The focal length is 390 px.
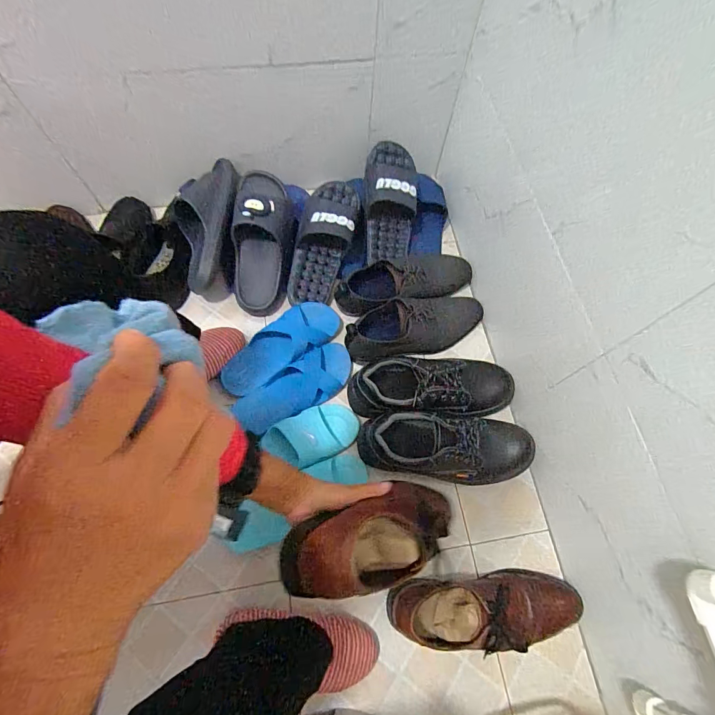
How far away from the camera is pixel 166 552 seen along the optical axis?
0.537ft

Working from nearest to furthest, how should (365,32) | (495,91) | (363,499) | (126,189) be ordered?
(363,499), (365,32), (495,91), (126,189)

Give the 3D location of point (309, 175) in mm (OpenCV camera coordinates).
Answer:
(-117, -441, 943)

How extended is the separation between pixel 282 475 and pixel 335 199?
0.57 m

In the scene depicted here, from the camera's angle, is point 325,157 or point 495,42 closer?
point 495,42

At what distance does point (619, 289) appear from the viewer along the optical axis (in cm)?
74.0

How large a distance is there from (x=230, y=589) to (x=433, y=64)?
3.125 feet

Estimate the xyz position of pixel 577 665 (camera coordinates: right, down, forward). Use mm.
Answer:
(331, 464, 585)

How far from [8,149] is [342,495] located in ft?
3.10

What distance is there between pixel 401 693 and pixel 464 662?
0.336ft

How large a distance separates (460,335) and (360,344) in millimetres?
222

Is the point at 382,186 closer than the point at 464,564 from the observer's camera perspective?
No

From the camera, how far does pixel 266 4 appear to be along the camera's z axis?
1.916 ft

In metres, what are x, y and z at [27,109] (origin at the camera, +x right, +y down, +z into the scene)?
(-0.602, -0.453, 0.711)

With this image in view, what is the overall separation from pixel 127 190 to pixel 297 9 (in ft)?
2.04

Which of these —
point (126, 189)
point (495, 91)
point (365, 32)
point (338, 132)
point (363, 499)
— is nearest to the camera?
point (363, 499)

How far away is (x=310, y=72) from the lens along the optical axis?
2.287ft

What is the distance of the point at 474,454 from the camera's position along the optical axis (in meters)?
0.60

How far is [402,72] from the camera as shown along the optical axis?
27.78 inches

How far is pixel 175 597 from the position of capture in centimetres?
60.6

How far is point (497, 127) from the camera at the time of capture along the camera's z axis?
0.81 meters

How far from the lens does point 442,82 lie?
0.73 metres

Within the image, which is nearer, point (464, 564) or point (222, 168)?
point (464, 564)
